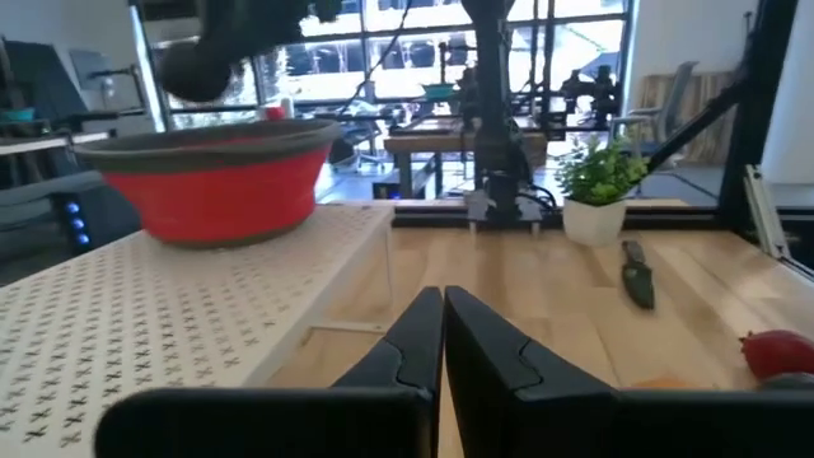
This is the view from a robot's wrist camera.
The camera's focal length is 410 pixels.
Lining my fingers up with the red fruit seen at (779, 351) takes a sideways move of twenty-nine centimetres to the right.
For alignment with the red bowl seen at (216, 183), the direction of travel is left.
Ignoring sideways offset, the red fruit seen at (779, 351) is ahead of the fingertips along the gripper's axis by eighteen centimetres.
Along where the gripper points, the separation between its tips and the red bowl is seventeen centimetres.
